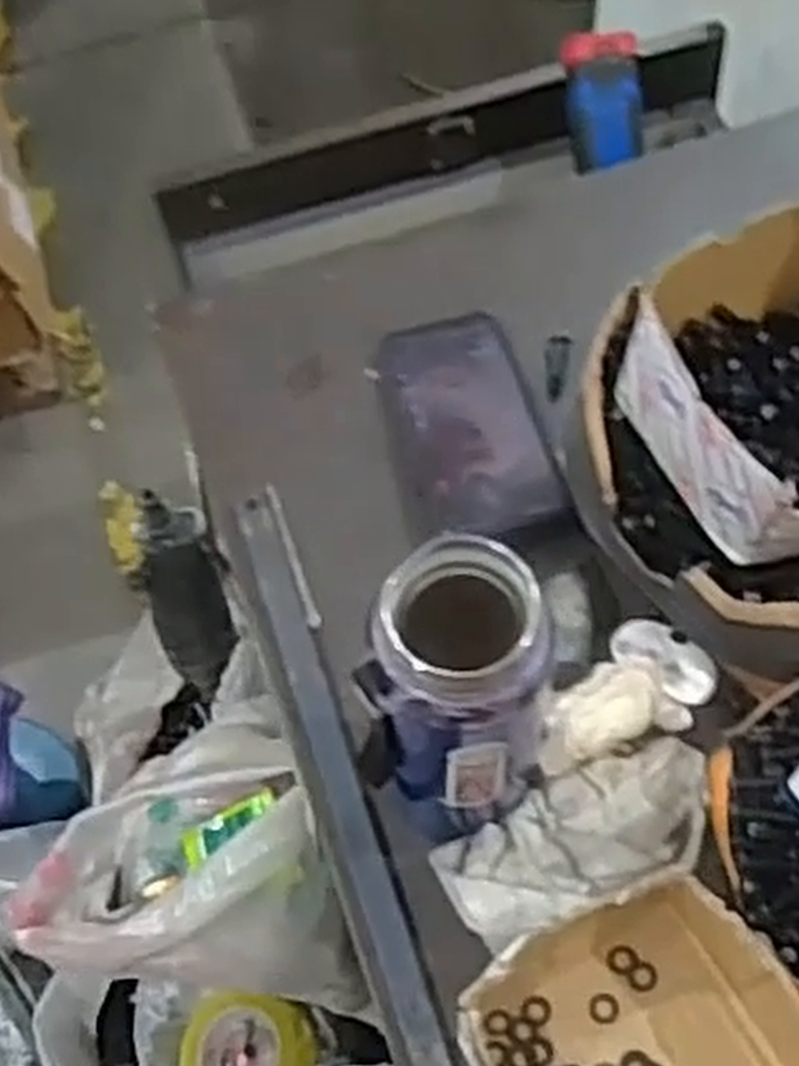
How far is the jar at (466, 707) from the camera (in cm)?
60.6
